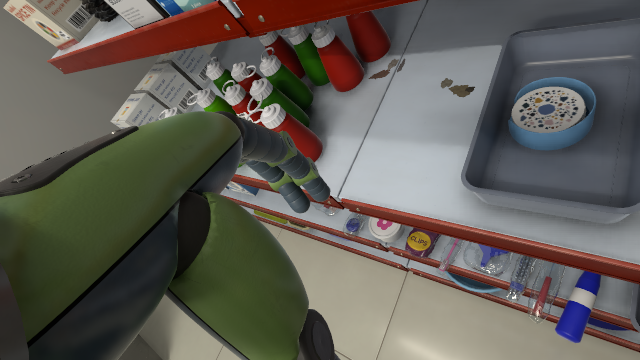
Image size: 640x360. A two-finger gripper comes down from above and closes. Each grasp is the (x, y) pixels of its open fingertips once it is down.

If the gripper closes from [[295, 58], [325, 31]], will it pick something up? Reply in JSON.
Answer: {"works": false, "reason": "slips"}

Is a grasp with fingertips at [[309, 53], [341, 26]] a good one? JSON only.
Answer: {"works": true}

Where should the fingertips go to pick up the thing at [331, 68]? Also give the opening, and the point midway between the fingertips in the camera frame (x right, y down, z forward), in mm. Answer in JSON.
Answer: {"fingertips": [[313, 53], [340, 26]], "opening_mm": 81, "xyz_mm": [15, -294, 688]}

